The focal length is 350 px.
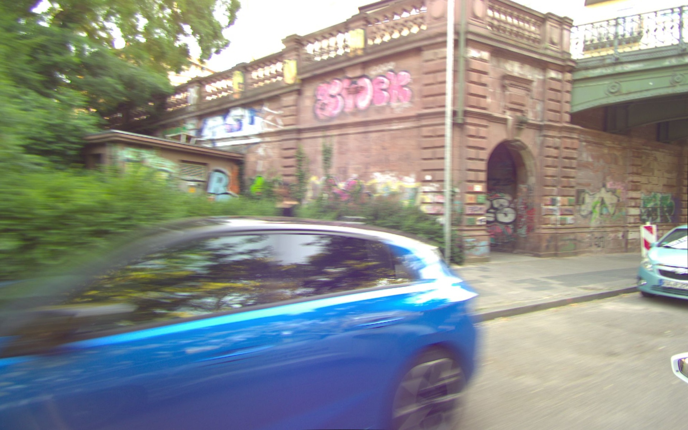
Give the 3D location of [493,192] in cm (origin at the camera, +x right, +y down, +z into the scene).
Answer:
(542, -90, 1301)

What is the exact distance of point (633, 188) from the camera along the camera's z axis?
46.3 feet

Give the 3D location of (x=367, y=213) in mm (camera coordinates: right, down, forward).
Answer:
(658, -134, 11081)

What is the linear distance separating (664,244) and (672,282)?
120 centimetres

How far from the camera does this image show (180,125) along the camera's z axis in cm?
1564

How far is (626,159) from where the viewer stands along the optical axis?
13804mm

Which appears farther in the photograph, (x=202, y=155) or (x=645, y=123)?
(x=645, y=123)

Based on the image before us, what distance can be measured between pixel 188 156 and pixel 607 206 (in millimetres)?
15672

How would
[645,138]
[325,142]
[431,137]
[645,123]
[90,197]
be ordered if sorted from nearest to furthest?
[90,197]
[431,137]
[325,142]
[645,138]
[645,123]

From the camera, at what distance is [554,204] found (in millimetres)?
12006

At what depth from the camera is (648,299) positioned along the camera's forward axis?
6.88 metres

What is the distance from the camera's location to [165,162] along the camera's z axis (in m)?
11.4

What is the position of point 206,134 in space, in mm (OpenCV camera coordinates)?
(-5875, -3338, 14765)

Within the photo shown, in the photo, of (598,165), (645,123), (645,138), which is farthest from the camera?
(645,123)

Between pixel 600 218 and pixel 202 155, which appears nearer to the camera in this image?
pixel 202 155

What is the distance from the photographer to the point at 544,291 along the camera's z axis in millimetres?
6880

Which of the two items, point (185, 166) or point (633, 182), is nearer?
point (185, 166)

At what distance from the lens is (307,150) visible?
40.9ft

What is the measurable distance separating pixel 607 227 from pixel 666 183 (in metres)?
4.98

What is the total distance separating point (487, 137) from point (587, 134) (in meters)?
4.85

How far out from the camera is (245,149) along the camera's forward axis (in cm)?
1390

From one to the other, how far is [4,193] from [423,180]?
9.05 metres

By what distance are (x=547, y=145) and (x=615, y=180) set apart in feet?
14.6
